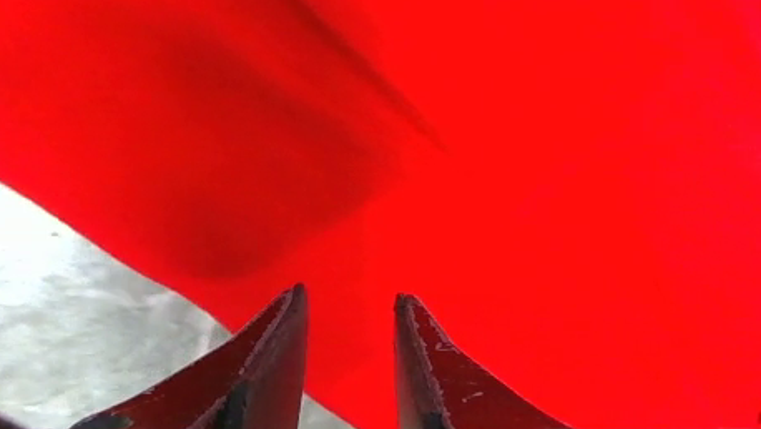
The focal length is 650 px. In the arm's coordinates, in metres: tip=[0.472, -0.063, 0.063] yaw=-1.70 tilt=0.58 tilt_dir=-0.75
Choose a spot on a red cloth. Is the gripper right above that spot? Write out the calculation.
Red cloth: at (549, 82)
Going straight down, the gripper lands at: (301, 231)
Error right in the image ~ 0.079 m
Error up in the image ~ 0.037 m
Image right, in the arm's axes = (cos(yaw), sin(yaw)) = (cos(-1.70), sin(-1.70)) = (-0.129, -0.992)
Image up, in the arm's axes = (-sin(yaw), cos(yaw)) = (0.992, -0.129)
Move = error right * image right + error up * image up = 0.079 * (-0.129, -0.992) + 0.037 * (0.992, -0.129) = (0.027, -0.083) m
New position = tip + move = (0.472, -0.063) + (0.027, -0.083) = (0.499, -0.146) m
Length of the move = sqrt(0.027**2 + (-0.083)**2) = 0.087 m
Lined up (within 0.02 m)? 0.087 >= 0.02, so no
